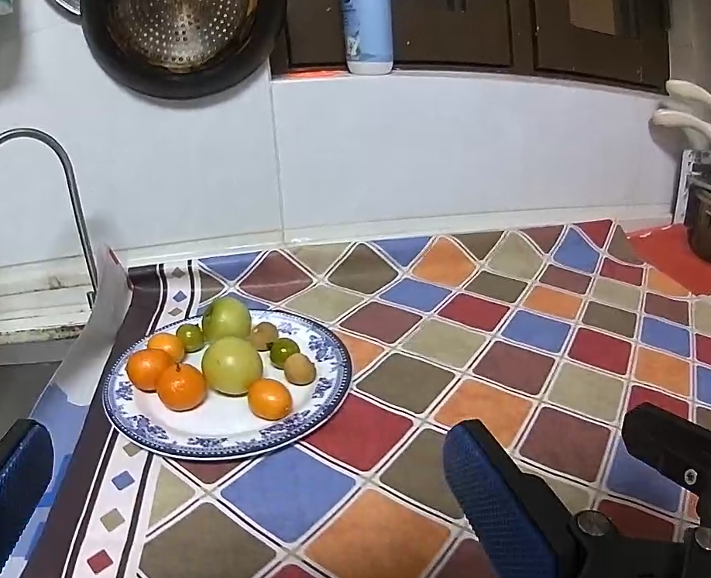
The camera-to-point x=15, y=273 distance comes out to 51 centimeters.
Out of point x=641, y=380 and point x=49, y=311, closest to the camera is point x=641, y=380.
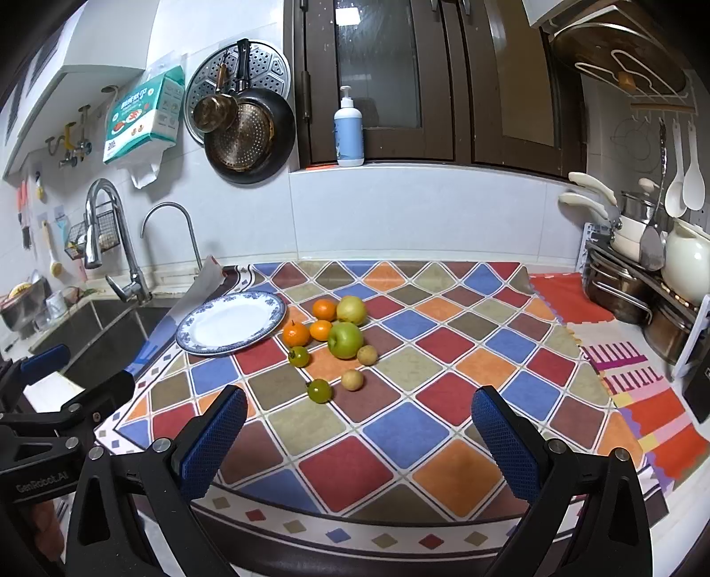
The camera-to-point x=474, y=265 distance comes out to 56 centimeters.
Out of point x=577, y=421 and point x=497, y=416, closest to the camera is point x=497, y=416.
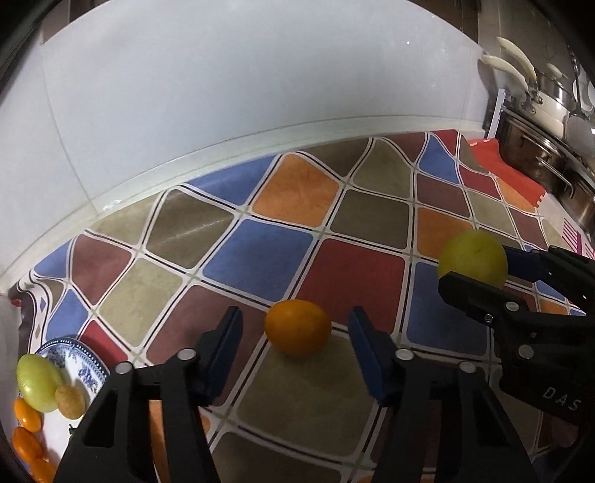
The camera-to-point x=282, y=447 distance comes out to 9 centimeters.
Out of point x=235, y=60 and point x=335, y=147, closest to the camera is point x=235, y=60.
